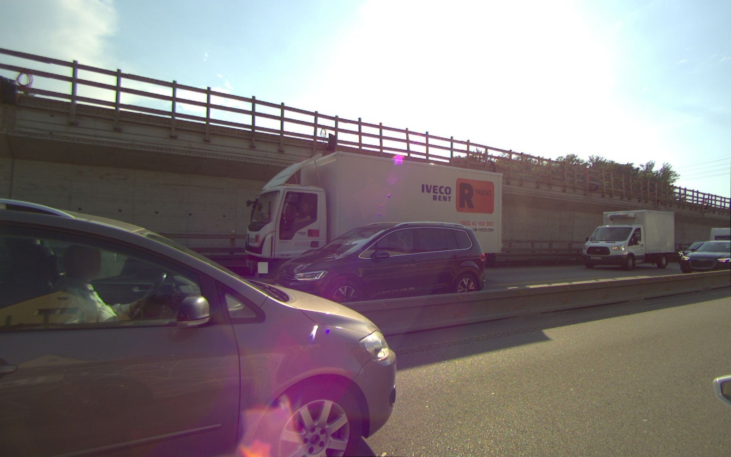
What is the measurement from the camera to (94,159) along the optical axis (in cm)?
1250

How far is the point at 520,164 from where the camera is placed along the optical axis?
2220cm

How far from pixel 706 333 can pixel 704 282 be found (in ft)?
23.7

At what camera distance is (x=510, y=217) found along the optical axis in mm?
23596

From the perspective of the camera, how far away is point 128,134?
40.3 feet

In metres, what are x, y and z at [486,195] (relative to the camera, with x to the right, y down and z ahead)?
(3.80, -1.10, 12.10)

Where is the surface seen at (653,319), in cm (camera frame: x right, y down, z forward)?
(509, 152, 670)

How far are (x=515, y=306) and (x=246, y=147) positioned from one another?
36.8 ft

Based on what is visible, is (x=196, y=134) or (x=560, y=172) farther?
(x=560, y=172)

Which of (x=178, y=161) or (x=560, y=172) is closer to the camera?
(x=178, y=161)

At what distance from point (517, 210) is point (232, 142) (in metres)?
17.7

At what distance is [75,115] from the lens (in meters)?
11.7

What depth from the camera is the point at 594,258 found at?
18.2 metres

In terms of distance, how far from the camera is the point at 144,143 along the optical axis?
12.5 metres

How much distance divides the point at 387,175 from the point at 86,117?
9704 mm

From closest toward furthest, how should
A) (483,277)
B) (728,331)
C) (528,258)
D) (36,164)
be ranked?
1. (728,331)
2. (483,277)
3. (36,164)
4. (528,258)

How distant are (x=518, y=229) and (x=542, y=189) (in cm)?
276

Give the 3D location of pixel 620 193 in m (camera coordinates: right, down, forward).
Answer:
(18.97, -2.72, 28.26)

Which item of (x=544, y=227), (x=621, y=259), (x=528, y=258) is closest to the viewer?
(x=621, y=259)

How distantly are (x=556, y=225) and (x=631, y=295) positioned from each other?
1853 centimetres

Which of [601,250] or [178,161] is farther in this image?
[601,250]

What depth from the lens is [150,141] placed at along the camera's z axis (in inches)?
496

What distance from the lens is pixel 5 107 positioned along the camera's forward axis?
10797 mm
